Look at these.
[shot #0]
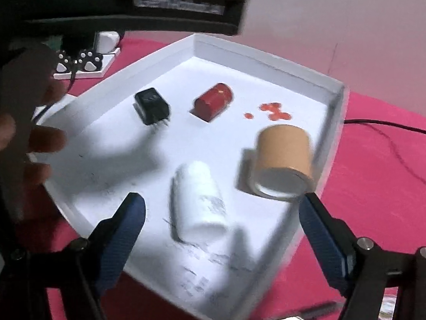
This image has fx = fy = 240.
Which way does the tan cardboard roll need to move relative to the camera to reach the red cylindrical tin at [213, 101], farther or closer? farther
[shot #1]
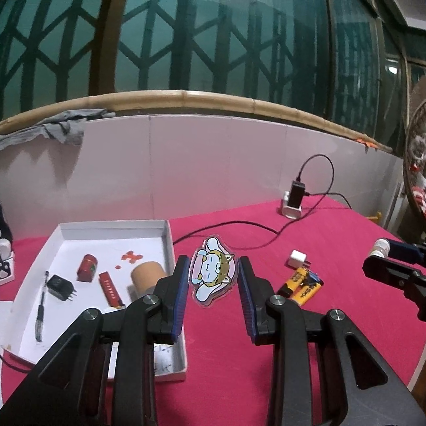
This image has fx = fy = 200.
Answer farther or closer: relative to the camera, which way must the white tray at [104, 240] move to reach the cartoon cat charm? closer
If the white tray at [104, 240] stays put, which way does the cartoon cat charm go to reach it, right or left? left
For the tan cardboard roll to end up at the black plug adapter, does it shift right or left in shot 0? left
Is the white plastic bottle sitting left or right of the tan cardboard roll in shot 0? left
